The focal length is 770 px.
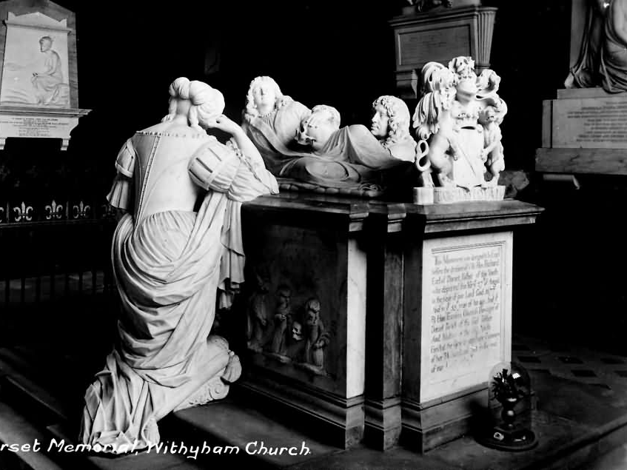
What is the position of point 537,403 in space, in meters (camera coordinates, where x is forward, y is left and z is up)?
(4.15, -1.20, -0.91)

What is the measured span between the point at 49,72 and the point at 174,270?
633cm

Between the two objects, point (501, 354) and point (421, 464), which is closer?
point (421, 464)

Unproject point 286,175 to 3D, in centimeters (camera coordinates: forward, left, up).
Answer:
(475, 16, 37)

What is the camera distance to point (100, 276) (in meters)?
9.61

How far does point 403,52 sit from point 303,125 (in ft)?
10.6

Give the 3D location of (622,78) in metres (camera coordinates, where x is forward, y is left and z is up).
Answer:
(6.12, -2.46, 1.25)

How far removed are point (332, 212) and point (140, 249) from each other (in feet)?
3.28

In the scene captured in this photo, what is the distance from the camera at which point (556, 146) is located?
21.7 ft

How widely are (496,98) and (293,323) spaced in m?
1.54

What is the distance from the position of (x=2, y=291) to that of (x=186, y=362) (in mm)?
5025

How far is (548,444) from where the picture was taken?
11.8ft

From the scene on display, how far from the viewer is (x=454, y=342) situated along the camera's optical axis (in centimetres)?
375

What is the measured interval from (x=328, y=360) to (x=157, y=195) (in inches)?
47.5

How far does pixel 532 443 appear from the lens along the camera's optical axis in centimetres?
356

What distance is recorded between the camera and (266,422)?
3830 millimetres

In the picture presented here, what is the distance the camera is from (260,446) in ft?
11.6

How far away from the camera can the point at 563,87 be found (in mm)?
6814

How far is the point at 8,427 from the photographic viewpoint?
4.42 meters

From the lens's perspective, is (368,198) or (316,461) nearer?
(316,461)

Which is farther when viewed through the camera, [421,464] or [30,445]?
[30,445]
